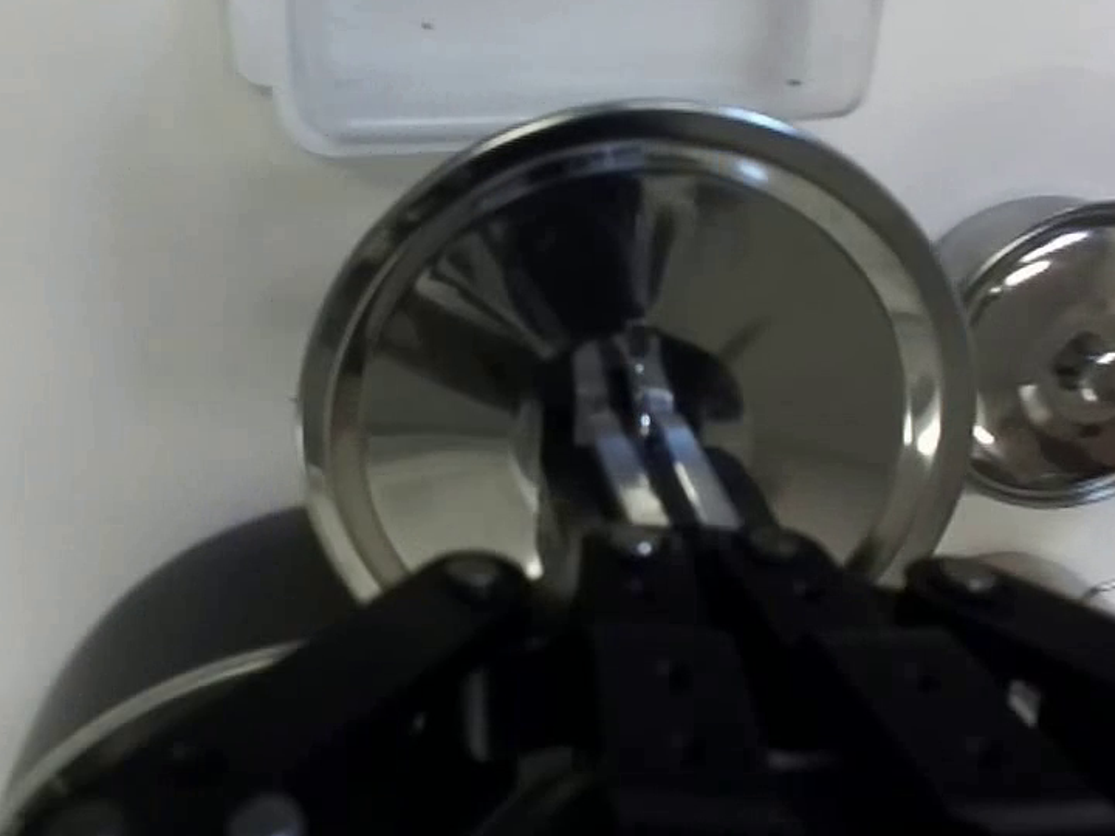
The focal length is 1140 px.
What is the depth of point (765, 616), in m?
0.116
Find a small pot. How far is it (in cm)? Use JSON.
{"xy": [1098, 280], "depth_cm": 33.3}
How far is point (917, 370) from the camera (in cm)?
17.7
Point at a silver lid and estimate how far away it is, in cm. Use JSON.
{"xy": [672, 219], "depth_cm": 17.1}
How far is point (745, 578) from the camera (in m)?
0.123
